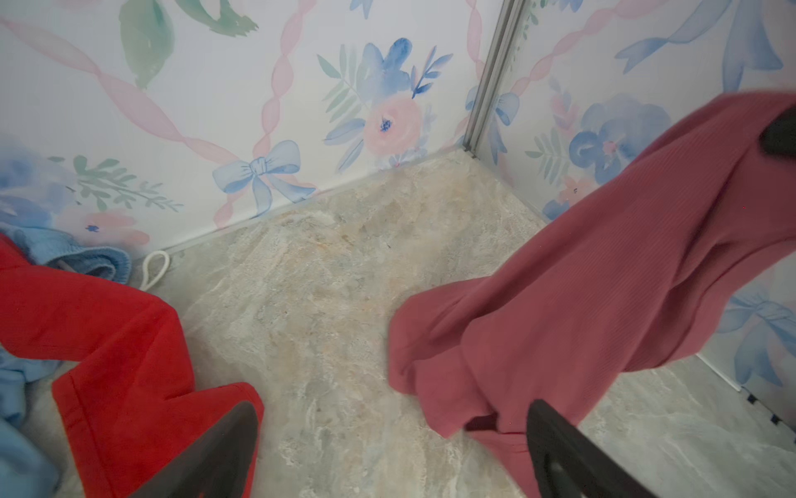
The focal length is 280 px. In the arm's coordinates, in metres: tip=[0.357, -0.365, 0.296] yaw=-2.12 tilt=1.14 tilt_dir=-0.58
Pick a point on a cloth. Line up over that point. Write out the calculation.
Cloth: at (134, 408)
Spot straight below the gripper: (373, 470)
Offset right in the picture ≈ -0.244 m
Offset up in the picture ≈ 0.045 m
Picture right, in the arm's axes = (cos(yaw), sin(yaw)) = (cos(-2.12), sin(-2.12)) = (-0.522, -0.853)
Picture up, in the arm's axes = (-sin(yaw), cos(yaw)) = (0.853, -0.522)
Move = offset right · picture right + offset up · picture up = -0.244 · (-0.522, -0.853) + 0.045 · (0.853, -0.522) = (0.166, 0.185) m
New position = tip + move = (0.357, -0.365) + (0.166, 0.185) = (0.523, -0.180) m
Distance to move = √(0.166² + 0.185²) = 0.249 m
Already lined up (within 0.02 m)? 0.249 ≥ 0.02, so no
